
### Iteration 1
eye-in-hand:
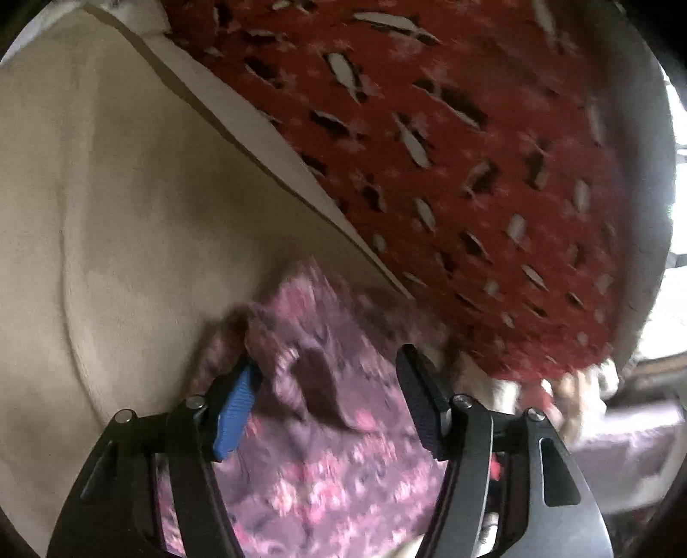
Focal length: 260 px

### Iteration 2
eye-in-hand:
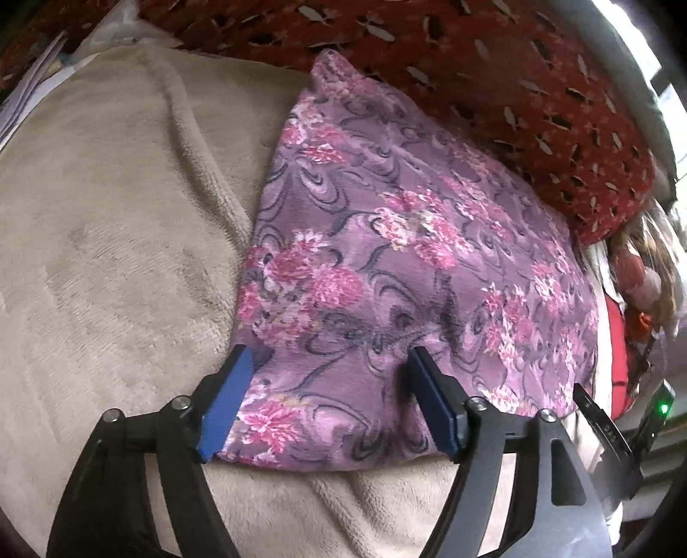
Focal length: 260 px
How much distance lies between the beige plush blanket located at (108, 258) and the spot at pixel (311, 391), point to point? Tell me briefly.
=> About 4.7 in apart.
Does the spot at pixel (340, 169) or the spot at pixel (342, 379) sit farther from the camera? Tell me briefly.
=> the spot at pixel (340, 169)
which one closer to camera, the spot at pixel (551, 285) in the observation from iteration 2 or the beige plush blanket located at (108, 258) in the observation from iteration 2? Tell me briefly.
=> The beige plush blanket located at (108, 258) in the observation from iteration 2.
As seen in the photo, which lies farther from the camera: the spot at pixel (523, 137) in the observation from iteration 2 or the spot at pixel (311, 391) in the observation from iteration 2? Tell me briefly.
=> The spot at pixel (523, 137) in the observation from iteration 2 is the farther one.
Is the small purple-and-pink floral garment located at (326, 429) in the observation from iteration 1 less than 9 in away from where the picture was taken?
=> Yes.
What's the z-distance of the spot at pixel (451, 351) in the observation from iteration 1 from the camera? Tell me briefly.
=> About 11.7 in.
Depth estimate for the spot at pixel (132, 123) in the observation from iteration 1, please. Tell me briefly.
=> Maybe 4.2 in.
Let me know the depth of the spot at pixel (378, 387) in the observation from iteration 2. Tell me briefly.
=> The camera is 4.3 in from the spot at pixel (378, 387) in the observation from iteration 2.
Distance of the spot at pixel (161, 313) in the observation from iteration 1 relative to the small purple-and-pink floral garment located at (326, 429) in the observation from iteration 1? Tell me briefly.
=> Approximately 4.9 in.
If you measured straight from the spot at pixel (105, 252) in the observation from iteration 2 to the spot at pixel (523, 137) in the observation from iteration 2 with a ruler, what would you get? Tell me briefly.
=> It comes to 19.5 in.
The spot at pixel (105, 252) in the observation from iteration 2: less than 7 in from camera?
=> Yes.
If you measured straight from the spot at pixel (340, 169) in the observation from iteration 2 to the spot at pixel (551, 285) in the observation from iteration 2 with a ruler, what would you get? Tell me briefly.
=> Best guess: 8.5 in.
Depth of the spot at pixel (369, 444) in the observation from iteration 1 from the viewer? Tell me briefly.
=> Roughly 7.2 in.
